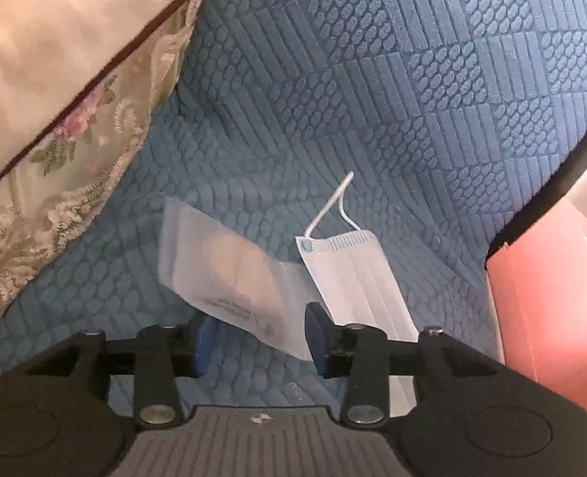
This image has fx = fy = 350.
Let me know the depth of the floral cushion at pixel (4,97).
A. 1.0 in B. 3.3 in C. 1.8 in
B. 3.3 in
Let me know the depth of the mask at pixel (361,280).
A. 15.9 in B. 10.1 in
B. 10.1 in
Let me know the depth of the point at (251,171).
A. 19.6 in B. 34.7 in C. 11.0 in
C. 11.0 in
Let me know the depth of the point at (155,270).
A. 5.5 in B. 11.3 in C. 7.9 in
C. 7.9 in
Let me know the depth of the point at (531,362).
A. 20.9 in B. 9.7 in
B. 9.7 in
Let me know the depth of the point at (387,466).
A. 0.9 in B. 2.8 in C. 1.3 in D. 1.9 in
D. 1.9 in
